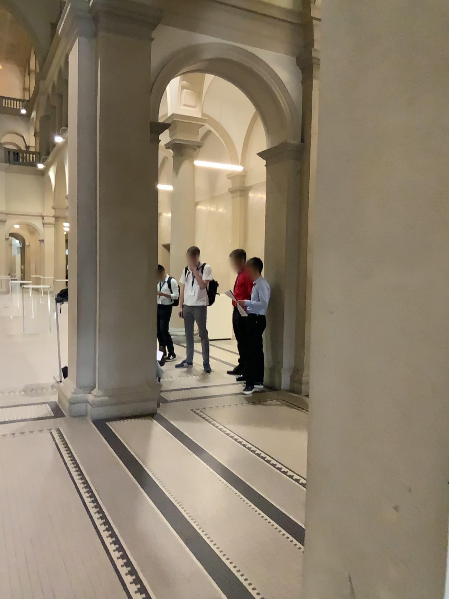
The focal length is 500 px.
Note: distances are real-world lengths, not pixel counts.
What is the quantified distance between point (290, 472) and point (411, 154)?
3.08 m

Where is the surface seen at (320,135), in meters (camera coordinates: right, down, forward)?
(0.30, -0.48, 1.53)

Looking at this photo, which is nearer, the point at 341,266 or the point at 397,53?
the point at 397,53

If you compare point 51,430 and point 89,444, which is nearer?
point 89,444

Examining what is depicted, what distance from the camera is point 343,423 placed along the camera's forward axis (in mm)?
1432

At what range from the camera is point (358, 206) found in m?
1.38

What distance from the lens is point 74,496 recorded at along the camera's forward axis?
3.36 metres

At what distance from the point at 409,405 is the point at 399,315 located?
22 cm

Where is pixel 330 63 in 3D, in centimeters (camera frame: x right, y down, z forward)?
(32, -69, 150)

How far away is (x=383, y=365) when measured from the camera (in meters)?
1.29

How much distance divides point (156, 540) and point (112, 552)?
0.26m

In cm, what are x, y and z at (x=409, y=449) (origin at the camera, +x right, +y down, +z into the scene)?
(45, 38, 121)

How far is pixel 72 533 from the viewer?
2.89 meters

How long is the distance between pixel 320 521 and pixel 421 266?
84cm

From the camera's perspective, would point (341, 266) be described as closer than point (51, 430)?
Yes

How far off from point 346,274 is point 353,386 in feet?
1.04

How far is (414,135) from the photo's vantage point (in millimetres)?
1189

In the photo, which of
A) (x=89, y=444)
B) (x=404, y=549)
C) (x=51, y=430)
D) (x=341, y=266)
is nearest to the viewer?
(x=404, y=549)

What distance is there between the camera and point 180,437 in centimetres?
459

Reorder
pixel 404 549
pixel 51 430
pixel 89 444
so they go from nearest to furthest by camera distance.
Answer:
pixel 404 549
pixel 89 444
pixel 51 430

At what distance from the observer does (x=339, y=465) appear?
4.73 feet

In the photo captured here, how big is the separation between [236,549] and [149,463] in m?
1.39

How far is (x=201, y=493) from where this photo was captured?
11.3 ft
